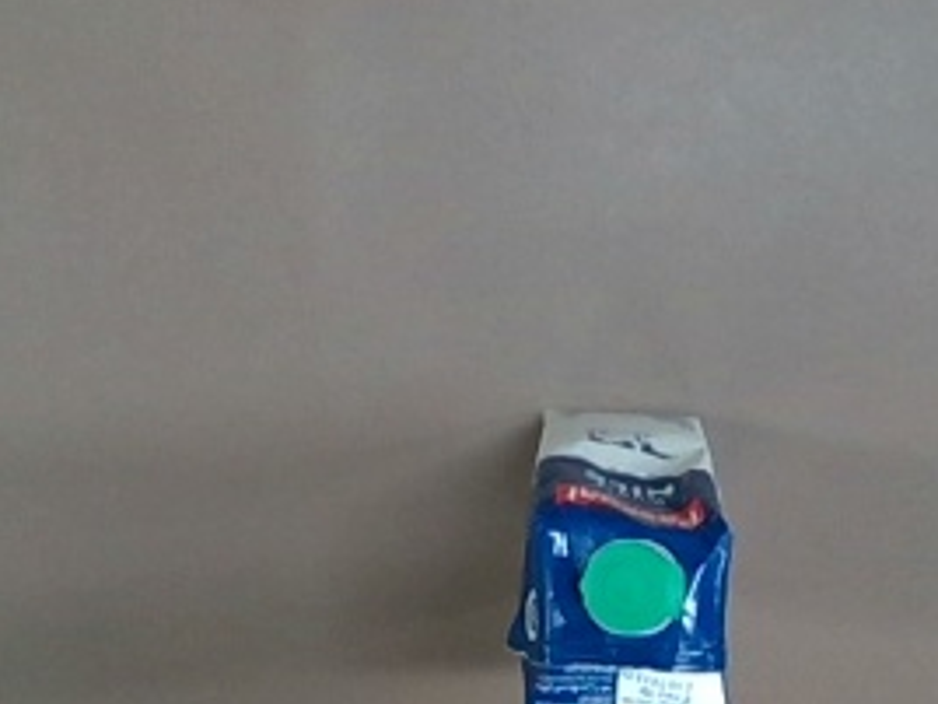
### Assuming grippers parked at each side edge of the image and the closer one picks things up, will the left gripper pick up the green cap at column 635, row 583?
no

### Pushing it toward the image centre, which direction does the green cap at column 635, row 583 go: right or left?
left

